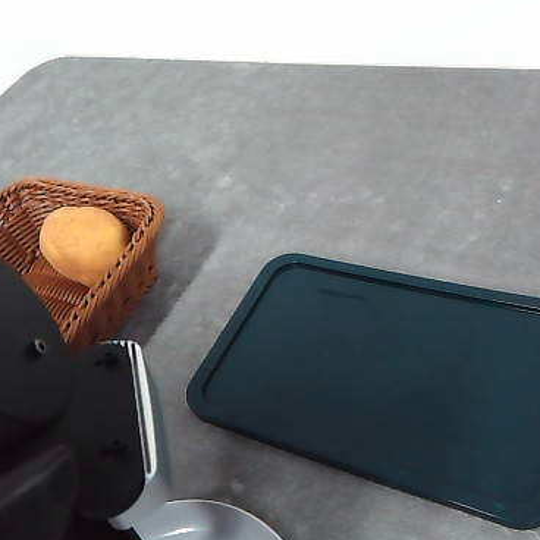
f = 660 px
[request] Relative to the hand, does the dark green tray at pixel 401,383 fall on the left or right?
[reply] right
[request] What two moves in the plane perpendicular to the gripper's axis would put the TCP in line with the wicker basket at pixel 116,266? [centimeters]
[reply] 15.7 cm left, then 8.6 cm down
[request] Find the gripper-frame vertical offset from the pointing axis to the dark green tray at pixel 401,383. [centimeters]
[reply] 14.2 cm down
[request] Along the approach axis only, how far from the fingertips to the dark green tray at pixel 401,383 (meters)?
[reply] about 0.302 m
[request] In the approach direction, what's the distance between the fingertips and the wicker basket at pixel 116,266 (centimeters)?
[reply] about 39.2 cm
